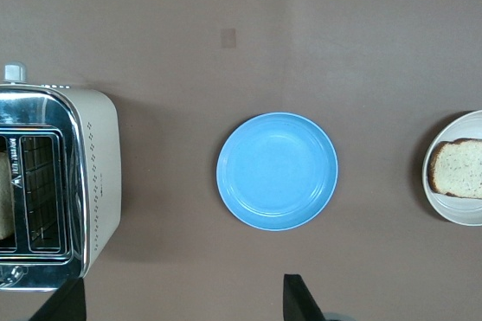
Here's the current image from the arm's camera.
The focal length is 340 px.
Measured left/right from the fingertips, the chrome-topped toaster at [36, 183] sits 0.199 m to the left.
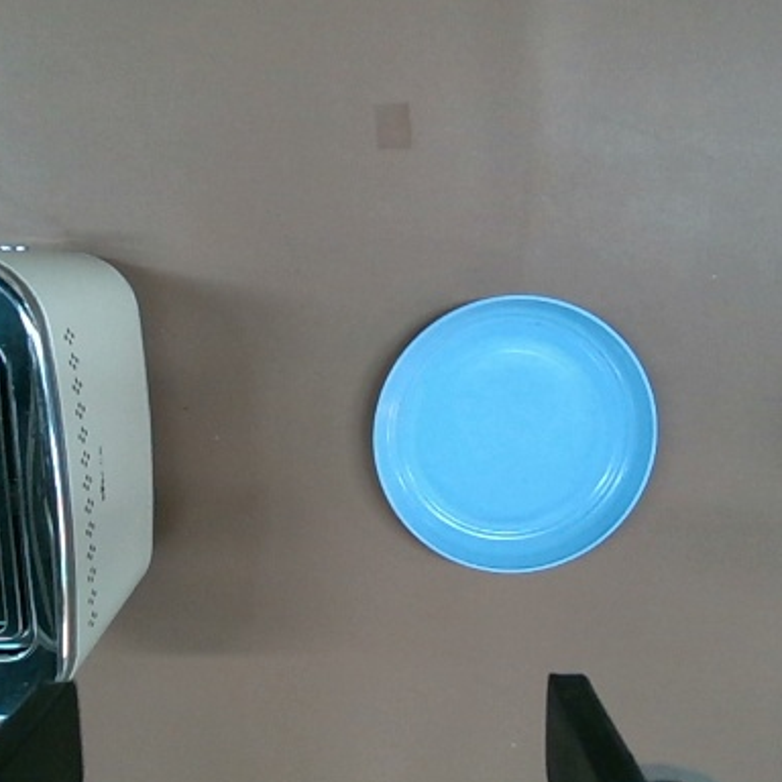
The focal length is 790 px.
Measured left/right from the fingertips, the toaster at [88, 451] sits 0.142 m to the left.
